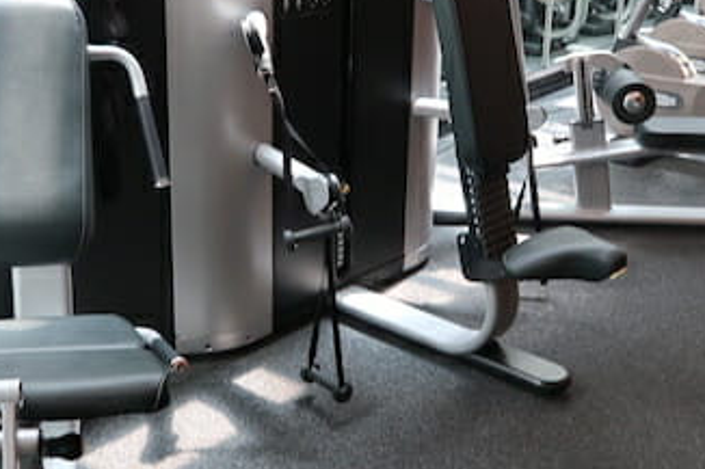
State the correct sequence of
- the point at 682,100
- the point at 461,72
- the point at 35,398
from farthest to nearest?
the point at 682,100 → the point at 461,72 → the point at 35,398

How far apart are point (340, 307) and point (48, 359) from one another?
1463 mm

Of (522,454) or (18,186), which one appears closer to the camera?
(18,186)

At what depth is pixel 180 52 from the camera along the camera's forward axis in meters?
2.55

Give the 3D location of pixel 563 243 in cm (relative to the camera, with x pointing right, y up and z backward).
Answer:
(50, -2, -250)

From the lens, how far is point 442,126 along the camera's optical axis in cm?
487

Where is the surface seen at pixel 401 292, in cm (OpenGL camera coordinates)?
(15, -18, -336)

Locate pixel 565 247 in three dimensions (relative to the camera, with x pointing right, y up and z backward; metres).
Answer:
(0.50, -0.03, -2.47)

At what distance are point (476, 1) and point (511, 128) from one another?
0.32 metres

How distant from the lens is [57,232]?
1.87 metres

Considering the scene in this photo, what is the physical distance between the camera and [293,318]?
3.07 m

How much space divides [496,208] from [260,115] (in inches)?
26.0

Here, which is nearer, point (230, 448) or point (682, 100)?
point (230, 448)

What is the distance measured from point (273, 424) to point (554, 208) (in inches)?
69.4

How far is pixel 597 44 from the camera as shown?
6.75m

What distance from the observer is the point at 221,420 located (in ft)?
8.54

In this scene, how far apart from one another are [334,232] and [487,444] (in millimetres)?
626

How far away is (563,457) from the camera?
2489 mm

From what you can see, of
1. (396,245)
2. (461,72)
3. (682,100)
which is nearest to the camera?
(461,72)

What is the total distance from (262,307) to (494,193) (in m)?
0.75

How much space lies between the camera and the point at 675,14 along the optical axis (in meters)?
5.60

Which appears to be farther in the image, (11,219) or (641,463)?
(641,463)

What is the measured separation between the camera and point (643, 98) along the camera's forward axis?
361cm
